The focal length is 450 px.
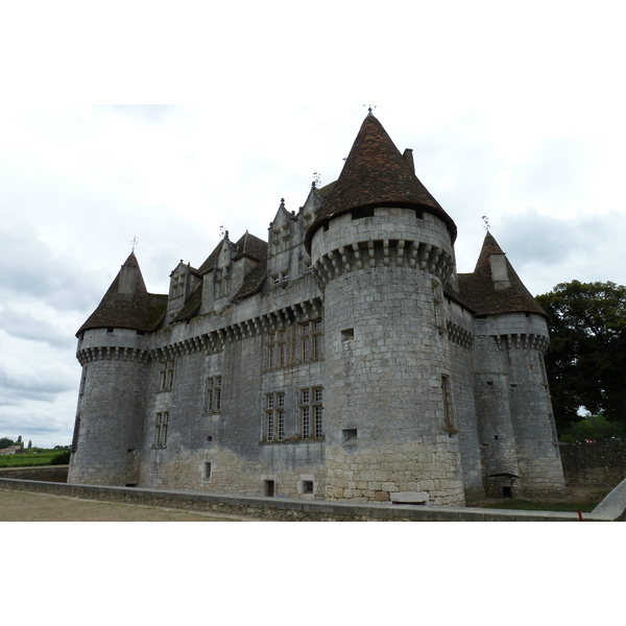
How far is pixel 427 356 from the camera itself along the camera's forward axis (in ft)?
43.3

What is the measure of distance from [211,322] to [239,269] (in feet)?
10.0

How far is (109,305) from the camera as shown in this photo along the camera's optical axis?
87.7 ft

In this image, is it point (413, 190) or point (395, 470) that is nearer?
point (395, 470)

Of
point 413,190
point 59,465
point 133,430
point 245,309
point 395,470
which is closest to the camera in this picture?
point 395,470

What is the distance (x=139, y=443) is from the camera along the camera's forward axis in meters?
24.8

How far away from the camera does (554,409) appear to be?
29141 millimetres

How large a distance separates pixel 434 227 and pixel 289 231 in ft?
26.2

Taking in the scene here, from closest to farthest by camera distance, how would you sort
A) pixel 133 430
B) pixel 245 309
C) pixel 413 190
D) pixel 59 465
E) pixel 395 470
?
pixel 395 470
pixel 413 190
pixel 245 309
pixel 133 430
pixel 59 465

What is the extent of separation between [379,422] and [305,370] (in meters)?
5.71

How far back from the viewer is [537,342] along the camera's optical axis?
842 inches

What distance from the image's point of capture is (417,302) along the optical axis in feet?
44.9

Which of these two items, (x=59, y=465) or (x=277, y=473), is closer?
(x=277, y=473)

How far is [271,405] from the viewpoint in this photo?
19000mm

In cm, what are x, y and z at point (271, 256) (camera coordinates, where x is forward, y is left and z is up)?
(2111, 192, 264)

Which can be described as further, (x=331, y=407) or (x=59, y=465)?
(x=59, y=465)

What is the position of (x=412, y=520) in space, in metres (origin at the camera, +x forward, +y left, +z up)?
(8.84, -1.94, -4.03)

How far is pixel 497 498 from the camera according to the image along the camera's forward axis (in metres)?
19.0

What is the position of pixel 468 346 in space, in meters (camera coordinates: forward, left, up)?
(21.06, -7.23, -1.57)

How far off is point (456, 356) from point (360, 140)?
9.77m

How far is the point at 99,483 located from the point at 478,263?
2304 centimetres

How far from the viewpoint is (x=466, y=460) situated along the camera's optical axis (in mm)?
18266

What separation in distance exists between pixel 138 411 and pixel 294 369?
1190 cm
